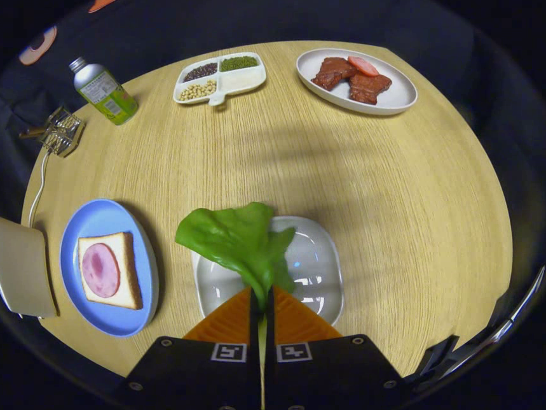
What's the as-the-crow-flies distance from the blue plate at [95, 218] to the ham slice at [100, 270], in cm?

They're about 9.0 centimeters apart.

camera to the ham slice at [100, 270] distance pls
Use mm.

178 millimeters, roughly.

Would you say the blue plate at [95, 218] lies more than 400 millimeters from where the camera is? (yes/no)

no

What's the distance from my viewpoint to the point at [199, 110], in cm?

It's roughly 27.7 centimeters from the lens.

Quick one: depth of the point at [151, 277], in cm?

It's about 17.5 centimeters away.

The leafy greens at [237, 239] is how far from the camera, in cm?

16.1 centimeters.

